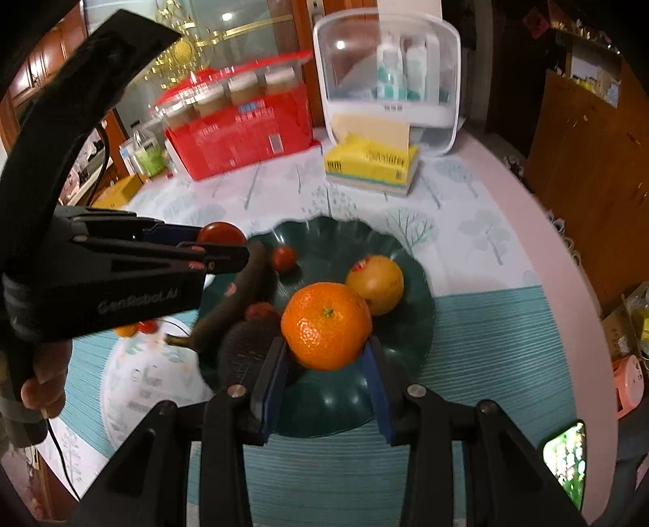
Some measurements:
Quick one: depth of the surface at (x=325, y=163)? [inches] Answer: Roughly 14.0 inches from the viewpoint.
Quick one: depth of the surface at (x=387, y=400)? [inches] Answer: Roughly 2.8 inches from the viewpoint.
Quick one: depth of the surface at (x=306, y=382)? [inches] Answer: Roughly 8.0 inches from the viewpoint.
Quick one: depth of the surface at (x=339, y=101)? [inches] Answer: Roughly 13.4 inches from the viewpoint.
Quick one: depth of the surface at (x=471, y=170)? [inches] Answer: Roughly 14.7 inches from the viewpoint.
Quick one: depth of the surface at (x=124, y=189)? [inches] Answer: Roughly 19.1 inches from the viewpoint.
